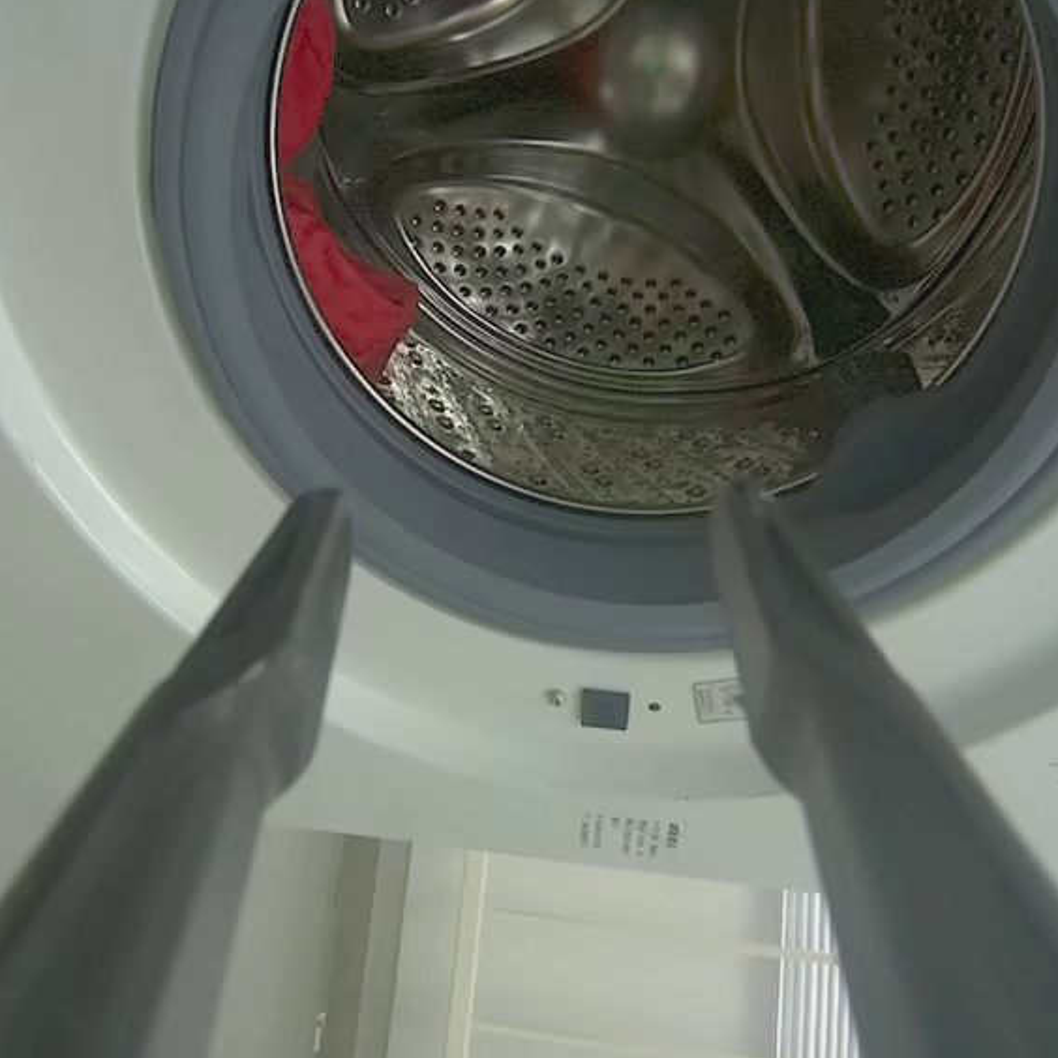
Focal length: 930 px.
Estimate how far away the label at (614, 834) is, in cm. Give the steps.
Real size ≈ 5.0 cm
Edges: (578, 830), (680, 842)
Apparent size = √((680 - 578)² + (842 - 830)²) = 103 px
Depth = focal length · real size / apparent size = 930 · 5.0 / 103 = 45.1 cm
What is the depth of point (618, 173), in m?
0.681
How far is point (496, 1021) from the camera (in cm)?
218.5
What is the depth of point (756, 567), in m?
0.095
